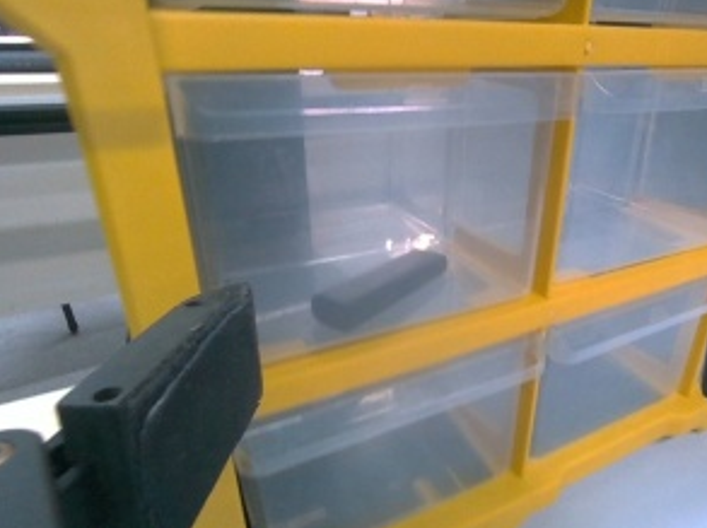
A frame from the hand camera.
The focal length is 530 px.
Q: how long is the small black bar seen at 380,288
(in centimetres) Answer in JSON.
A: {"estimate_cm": 4.6}
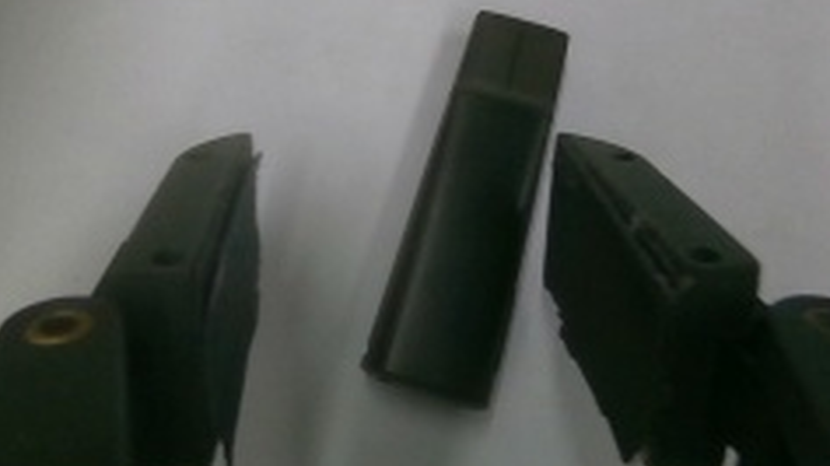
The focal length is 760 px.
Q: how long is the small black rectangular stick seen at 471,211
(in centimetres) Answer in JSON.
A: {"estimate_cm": 6.1}
